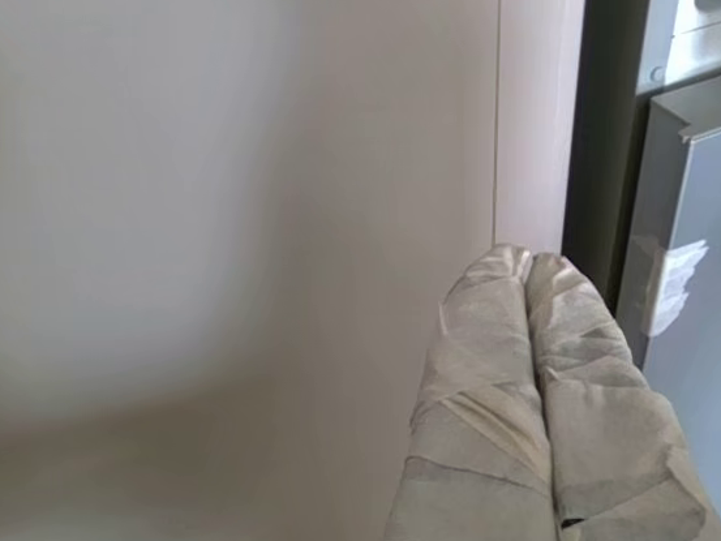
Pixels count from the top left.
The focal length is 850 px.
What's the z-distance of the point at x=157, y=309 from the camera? 57.6 cm
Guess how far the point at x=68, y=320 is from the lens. 55.2 cm
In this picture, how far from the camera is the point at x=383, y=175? 58.3 cm
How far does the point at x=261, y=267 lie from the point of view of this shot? 59.0 cm
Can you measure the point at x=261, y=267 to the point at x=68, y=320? 12.3 cm
